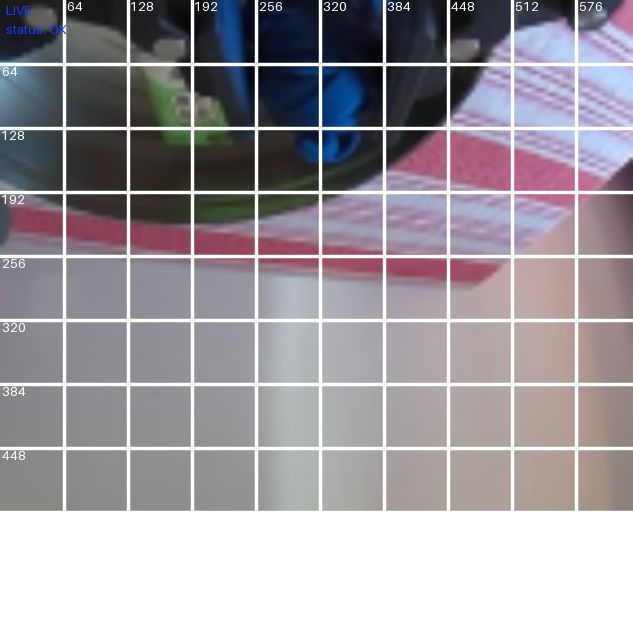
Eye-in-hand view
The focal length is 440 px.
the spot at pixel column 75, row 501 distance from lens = 32 cm.
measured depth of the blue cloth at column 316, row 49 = 10 cm.
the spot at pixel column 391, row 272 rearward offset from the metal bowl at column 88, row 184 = 27 cm.
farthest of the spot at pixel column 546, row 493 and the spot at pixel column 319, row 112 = The spot at pixel column 546, row 493.
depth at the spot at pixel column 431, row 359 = 48 cm.
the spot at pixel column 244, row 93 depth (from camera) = 10 cm.
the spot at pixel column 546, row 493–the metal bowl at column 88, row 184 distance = 58 cm.
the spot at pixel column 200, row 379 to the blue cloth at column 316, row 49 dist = 37 cm.
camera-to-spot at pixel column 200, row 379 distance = 41 cm.
